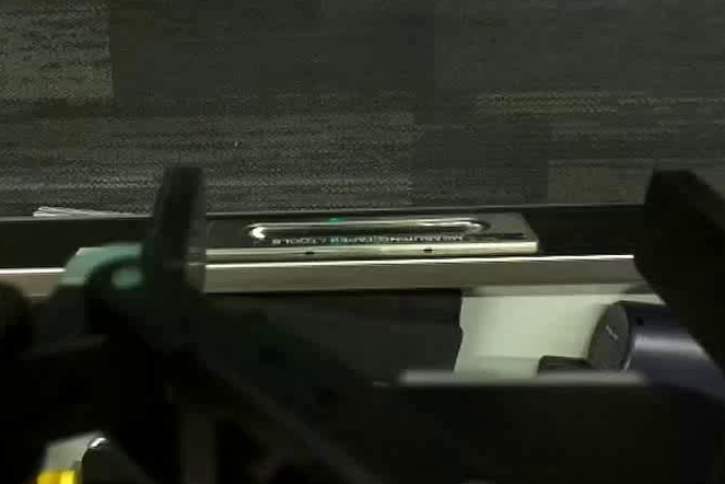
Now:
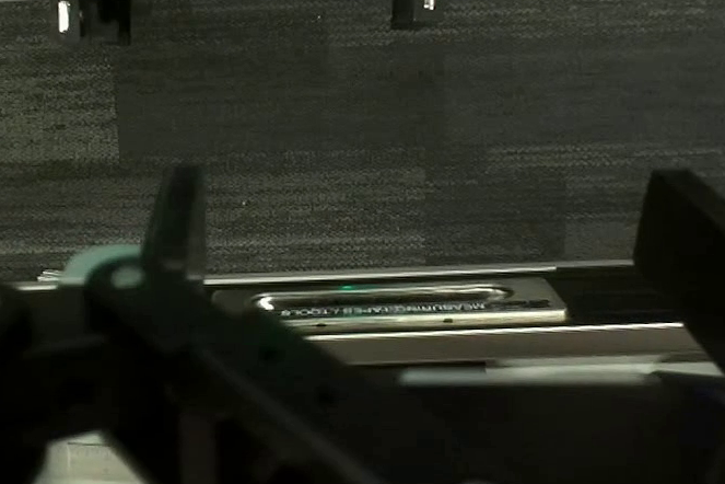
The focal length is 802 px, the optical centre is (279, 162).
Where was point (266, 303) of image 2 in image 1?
[258, 233]
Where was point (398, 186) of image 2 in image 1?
[387, 130]
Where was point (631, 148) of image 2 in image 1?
[616, 96]
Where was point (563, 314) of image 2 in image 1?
[535, 246]
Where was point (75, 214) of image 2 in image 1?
[70, 151]
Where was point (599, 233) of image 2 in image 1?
[582, 178]
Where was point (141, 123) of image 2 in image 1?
[135, 63]
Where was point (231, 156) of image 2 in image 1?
[224, 97]
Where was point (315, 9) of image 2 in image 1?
out of view
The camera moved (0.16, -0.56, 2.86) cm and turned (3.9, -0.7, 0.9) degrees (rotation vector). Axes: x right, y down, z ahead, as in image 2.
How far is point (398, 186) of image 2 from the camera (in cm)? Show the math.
In image 1: (387, 130)
Lens distortion: small
Without the rotation = (387, 130) rotated by (-3.9, 0.7, -0.9) degrees = (397, 183)
Shift in y = 183 - 186 = -3 px, too small to triangulate
Estimated depth ≈ 147.6 cm
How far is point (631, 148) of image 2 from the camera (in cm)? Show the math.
In image 1: (616, 96)
Lens distortion: small
Without the rotation = (616, 96) rotated by (-3.9, 0.7, -0.9) degrees = (626, 145)
Shift in x = 626 - 631 = -5 px, too small to triangulate
Estimated depth ≈ 142.9 cm
